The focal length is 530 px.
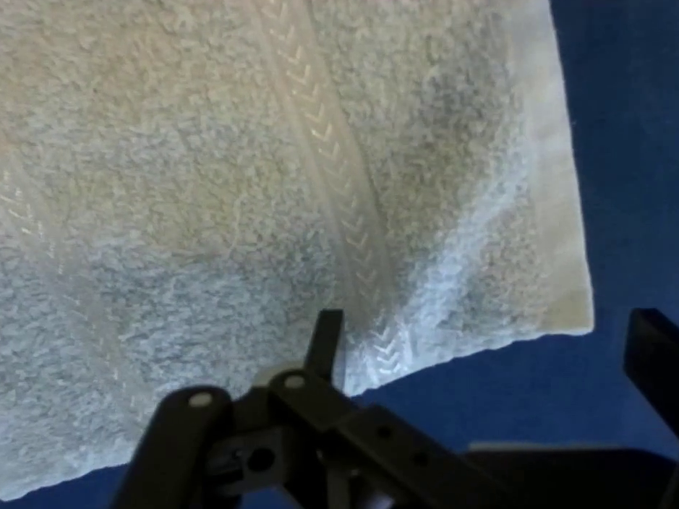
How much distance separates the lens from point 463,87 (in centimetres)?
14.3

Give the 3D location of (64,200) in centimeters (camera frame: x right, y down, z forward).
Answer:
(-8.1, -1.6, 16.7)

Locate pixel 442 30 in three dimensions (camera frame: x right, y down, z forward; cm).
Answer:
(2.7, -5.9, 13.9)

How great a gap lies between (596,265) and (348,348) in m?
0.084

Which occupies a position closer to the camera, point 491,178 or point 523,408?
point 491,178

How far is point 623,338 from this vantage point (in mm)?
169

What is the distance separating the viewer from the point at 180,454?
0.094 m

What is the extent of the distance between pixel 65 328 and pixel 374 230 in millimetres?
107

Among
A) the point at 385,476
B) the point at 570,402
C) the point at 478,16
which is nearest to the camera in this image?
the point at 385,476

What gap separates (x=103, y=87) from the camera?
15.3 centimetres

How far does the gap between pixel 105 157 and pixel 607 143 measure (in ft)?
0.476

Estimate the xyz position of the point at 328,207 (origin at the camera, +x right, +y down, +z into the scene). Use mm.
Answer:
(-3, -14, 161)

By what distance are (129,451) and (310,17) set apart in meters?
0.160

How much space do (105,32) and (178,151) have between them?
0.114ft

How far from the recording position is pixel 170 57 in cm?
14.9

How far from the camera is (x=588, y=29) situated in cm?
13.7

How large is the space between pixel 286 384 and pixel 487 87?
94 millimetres

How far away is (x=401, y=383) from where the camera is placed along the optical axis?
182mm

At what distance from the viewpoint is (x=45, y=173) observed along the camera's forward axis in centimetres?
16.5

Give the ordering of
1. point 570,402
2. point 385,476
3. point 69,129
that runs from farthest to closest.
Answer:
point 570,402 → point 69,129 → point 385,476

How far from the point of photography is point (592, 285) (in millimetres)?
163

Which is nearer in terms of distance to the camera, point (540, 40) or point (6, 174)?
point (540, 40)
